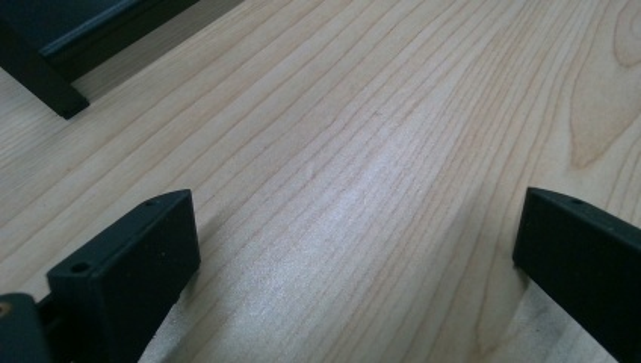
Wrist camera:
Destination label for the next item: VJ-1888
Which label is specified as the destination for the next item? The specified destination label is VJ-1888.
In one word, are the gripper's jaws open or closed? Open
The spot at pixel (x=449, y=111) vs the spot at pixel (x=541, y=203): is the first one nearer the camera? no
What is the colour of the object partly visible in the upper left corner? The object in the upper left corner is black.
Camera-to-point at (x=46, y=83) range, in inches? approximately 4.2in
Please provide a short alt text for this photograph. A gripper's dark jaws are held above a pale wood-grain surface, with a dark object at the upper left.
